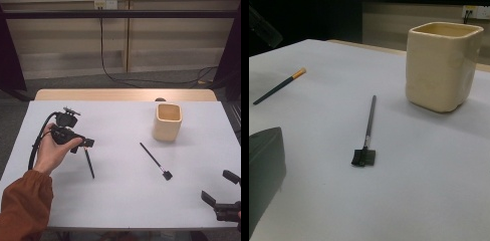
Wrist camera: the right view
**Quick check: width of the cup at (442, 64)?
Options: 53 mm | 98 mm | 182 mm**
98 mm

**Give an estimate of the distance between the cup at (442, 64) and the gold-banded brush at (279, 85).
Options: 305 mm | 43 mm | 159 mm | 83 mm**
305 mm

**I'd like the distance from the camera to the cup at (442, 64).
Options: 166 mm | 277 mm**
277 mm

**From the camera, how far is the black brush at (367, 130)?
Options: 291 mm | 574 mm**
291 mm

